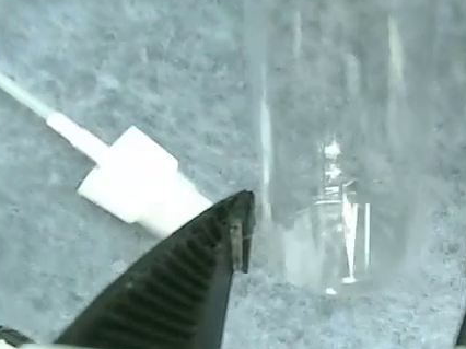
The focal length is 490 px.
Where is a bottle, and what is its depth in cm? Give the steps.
Position in the image: (340, 22)
Endpoints: (254, 75), (432, 73)
Size in pixels = sqrt((432 - 254)**2 + (75 - 73)**2) = 178 px
Real size ~ 4.9 cm
Distance = focal length * real size / size in pixels = 490 * 4.9 / 178 = 13.5 cm
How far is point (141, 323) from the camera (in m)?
0.079
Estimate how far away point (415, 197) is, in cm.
15.1
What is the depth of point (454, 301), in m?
0.166
